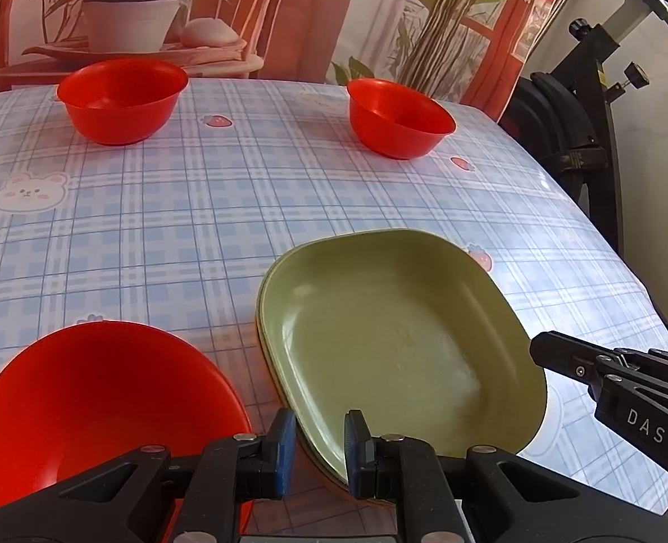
[request] Say the depth of pixel (259,86). [centimetres] Round it. Digits only.
[reply] 43
[request] What distance is pixel (172,368) from the camera at in centimetres? Round it. Digits only.
[reply] 16
[request] Pixel (404,34) — depth in centimetres? Round it. Digits only.
[reply] 60
[request] Is pixel (569,446) nearer the camera than pixel (179,434), or is it the reverse?
[reply] pixel (179,434)
[request] So is pixel (269,191) further from the camera than 10cm, would you say? (Y/N)
[reply] Y.
[request] Depth to pixel (73,115), please. [centimetres] Round it. Digits only.
[reply] 26
